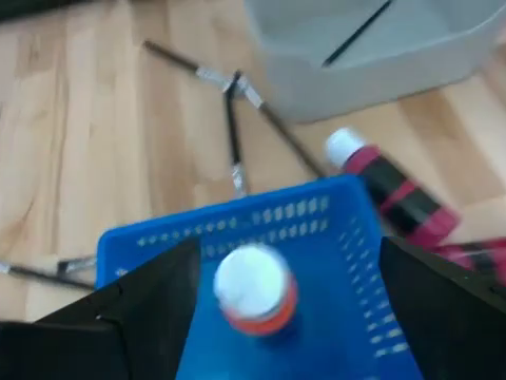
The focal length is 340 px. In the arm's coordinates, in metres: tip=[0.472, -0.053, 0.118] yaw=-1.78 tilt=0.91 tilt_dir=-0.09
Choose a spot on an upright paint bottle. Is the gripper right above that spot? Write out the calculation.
Upright paint bottle: at (253, 290)
Going straight down, the gripper lands at: (311, 325)
Offset right in the picture ≈ -0.018 m
Offset up in the picture ≈ -0.006 m (as if seen from straight overhead; perspective puts the point's pixel above the landing spot)
Picture right, in the arm's axes = (cos(yaw), sin(yaw)) = (cos(-1.78), sin(-1.78)) = (-0.208, -0.978)
Picture up, in the arm's axes = (-sin(yaw), cos(yaw)) = (0.978, -0.208)
Move = offset right · picture right + offset up · picture up = -0.018 · (-0.208, -0.978) + (-0.006) · (0.978, -0.208) = (-0.002, 0.019) m
Goal = tip + move = (0.472, -0.053) + (-0.002, 0.019) = (0.470, -0.034) m
Length of the move = √((-0.002)² + 0.019²) = 0.019 m
Lined up (within 0.02 m)? 0.019 < 0.02, so yes
